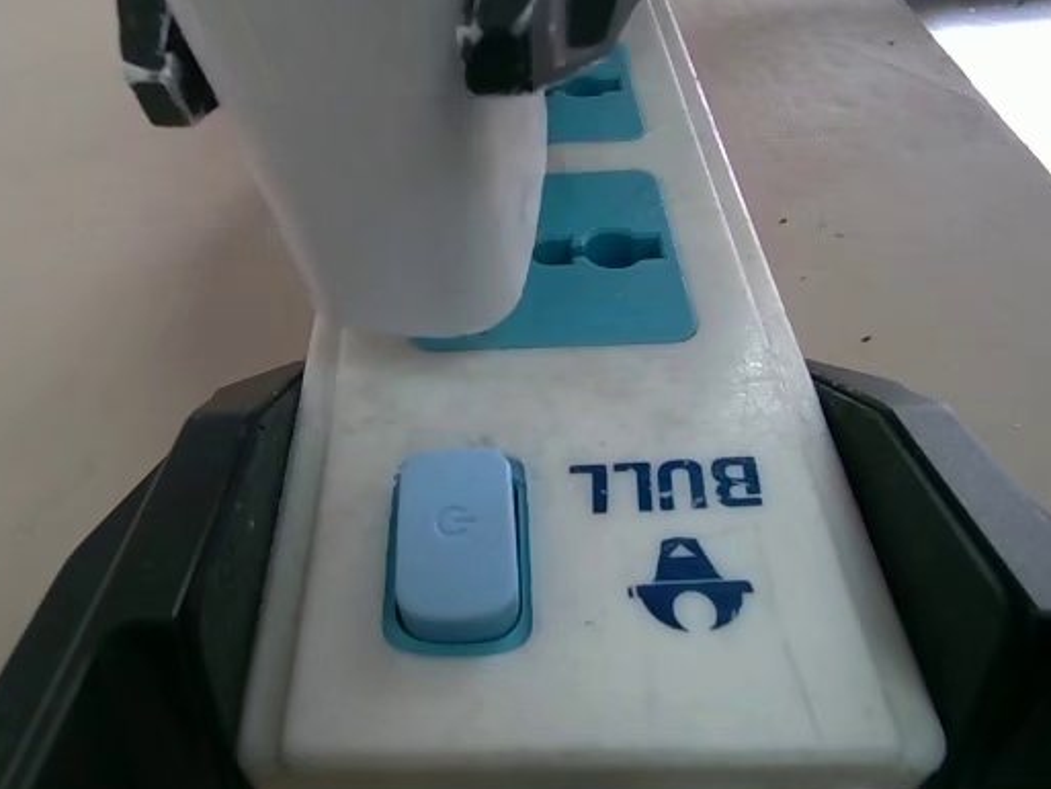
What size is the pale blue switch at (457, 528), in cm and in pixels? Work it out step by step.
Physical size ≈ 1.8 cm
Edges: (457, 451), (457, 642)
Apparent size = 642 − 451 = 191 px
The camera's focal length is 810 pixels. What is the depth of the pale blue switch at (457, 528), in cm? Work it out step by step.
Depth = focal length × physical size / apparent size = 810 × 1.8 / 191 = 7.6 cm
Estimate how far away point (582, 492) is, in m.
0.08
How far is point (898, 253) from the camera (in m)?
0.14
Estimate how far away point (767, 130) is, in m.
0.17
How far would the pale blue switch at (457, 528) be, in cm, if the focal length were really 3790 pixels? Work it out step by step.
Depth = focal length × physical size / apparent size = 3790 × 1.8 / 191 = 35.7 cm
